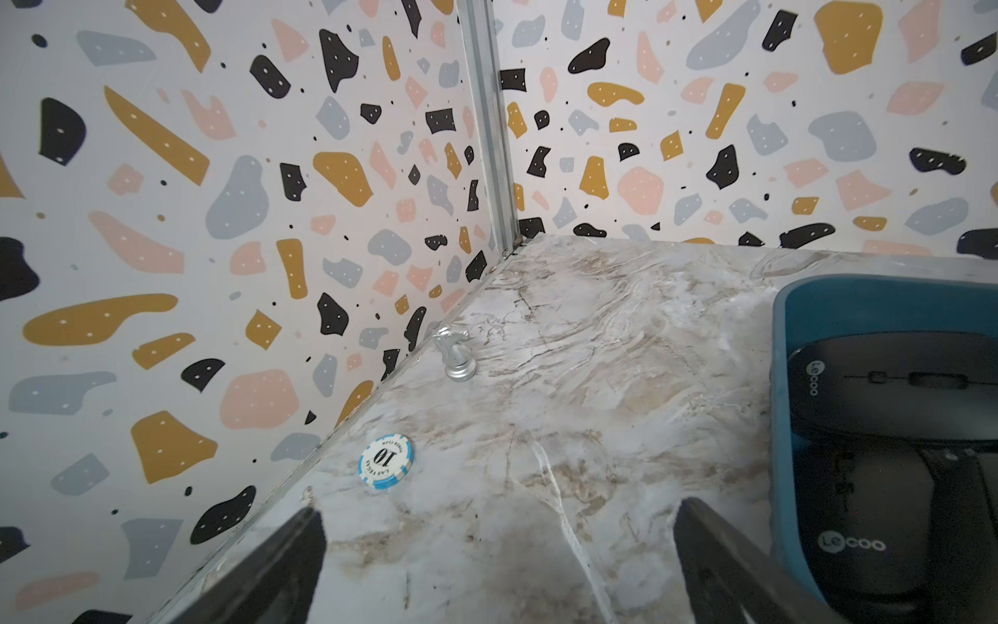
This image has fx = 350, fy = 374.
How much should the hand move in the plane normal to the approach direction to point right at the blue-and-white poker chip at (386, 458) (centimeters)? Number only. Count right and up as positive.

(-7.9, -11.2)

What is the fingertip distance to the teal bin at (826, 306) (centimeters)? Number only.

27.7

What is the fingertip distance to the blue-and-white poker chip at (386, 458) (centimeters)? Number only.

18.7

